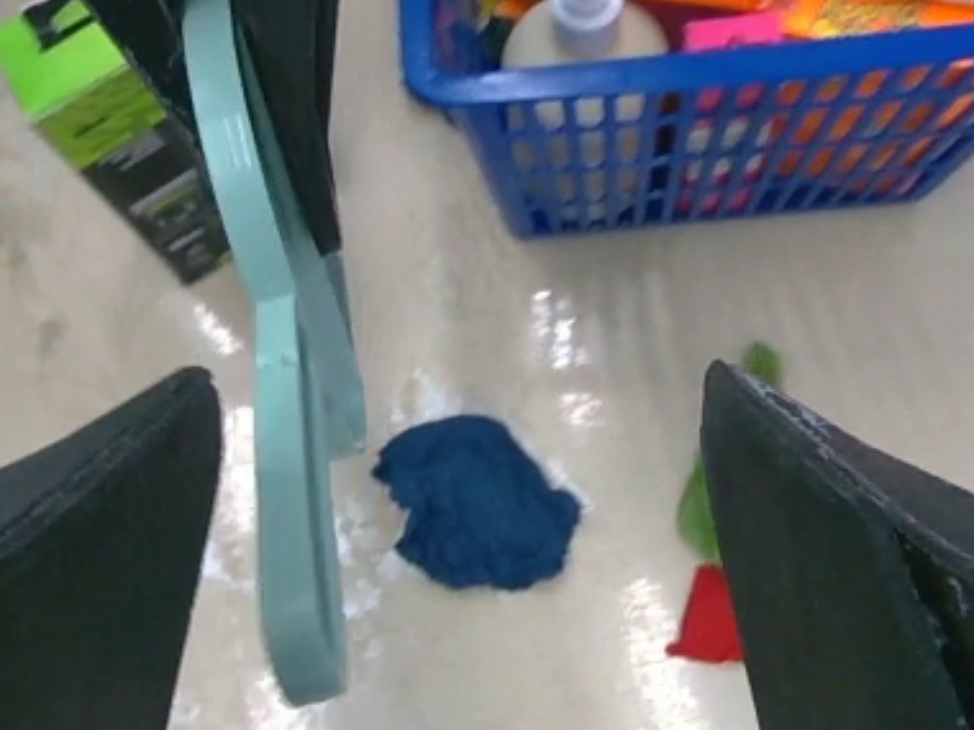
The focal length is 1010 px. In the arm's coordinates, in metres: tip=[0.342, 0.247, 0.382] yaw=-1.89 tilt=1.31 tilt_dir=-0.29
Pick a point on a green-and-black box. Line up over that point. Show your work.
Green-and-black box: pixel (75, 85)
Where the gripper would land: (535, 622)
Error right in the image ≈ -0.176 m
Error up in the image ≈ 0.191 m
Image right, in the arm's axes = (cos(yaw), sin(yaw)) = (cos(-1.89), sin(-1.89)) = (-0.314, -0.949)
Image up, in the arm's axes = (-sin(yaw), cos(yaw)) = (0.949, -0.314)
Move = error right × image right + error up × image up = -0.176 × (-0.314, -0.949) + 0.191 × (0.949, -0.314) = (0.237, 0.107) m
Goal = tip + move = (0.342, 0.247) + (0.237, 0.107) = (0.579, 0.354) m
Length of the move = √(0.237² + 0.107²) = 0.260 m
Lined up to begin with (within 0.02 m)? 0.260 ≥ 0.02, so no
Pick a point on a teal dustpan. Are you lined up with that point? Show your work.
Teal dustpan: pixel (308, 385)
Where the gripper would land: (535, 622)
Error right in the image ≈ -0.032 m
Error up in the image ≈ 0.013 m
Image right, in the arm's axes = (cos(yaw), sin(yaw)) = (cos(-1.89), sin(-1.89)) = (-0.314, -0.949)
Image up, in the arm's axes = (-sin(yaw), cos(yaw)) = (0.949, -0.314)
Move = error right × image right + error up × image up = -0.032 × (-0.314, -0.949) + 0.013 × (0.949, -0.314) = (0.022, 0.026) m
Goal = tip + move = (0.342, 0.247) + (0.022, 0.026) = (0.364, 0.273) m
Length of the move = √(0.022² + 0.026²) = 0.034 m
Lined up (within 0.02 m)? 0.034 ≥ 0.02, so no
